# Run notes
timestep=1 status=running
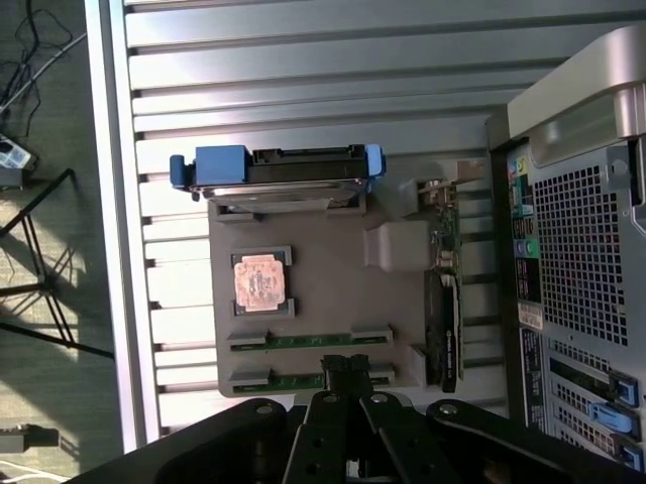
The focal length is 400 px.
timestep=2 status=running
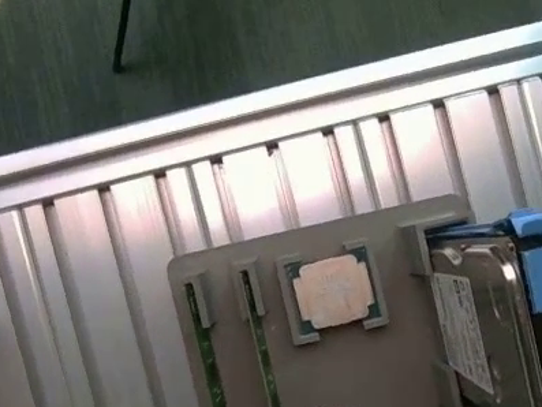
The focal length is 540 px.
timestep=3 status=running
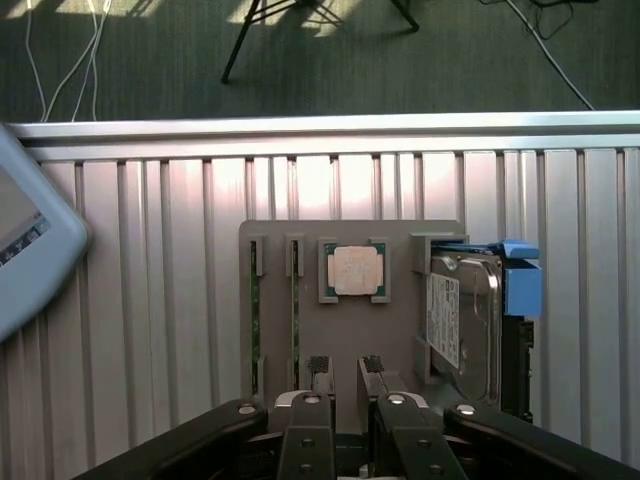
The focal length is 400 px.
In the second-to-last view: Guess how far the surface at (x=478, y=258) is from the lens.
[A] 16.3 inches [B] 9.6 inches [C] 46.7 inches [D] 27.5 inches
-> [B] 9.6 inches
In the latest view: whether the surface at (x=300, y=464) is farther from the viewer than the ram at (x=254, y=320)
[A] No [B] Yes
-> [A] No
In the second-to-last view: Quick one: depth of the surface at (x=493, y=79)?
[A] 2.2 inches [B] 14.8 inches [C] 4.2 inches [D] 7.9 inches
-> [B] 14.8 inches
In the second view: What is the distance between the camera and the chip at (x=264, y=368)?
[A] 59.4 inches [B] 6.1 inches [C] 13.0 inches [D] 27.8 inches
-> [C] 13.0 inches
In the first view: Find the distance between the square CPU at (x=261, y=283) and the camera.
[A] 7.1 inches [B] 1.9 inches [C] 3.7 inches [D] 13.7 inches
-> [D] 13.7 inches
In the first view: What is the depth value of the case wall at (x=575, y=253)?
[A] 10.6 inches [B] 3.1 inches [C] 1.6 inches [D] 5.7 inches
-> [A] 10.6 inches
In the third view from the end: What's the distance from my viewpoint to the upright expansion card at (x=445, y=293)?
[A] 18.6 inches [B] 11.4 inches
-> [B] 11.4 inches
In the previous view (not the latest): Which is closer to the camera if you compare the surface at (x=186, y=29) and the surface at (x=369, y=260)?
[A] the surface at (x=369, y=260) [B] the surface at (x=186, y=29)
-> [A] the surface at (x=369, y=260)
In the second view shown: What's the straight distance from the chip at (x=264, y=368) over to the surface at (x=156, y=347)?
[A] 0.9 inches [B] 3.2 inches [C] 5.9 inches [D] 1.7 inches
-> [B] 3.2 inches
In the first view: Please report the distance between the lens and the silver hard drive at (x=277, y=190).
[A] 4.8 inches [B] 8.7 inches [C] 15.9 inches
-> [B] 8.7 inches
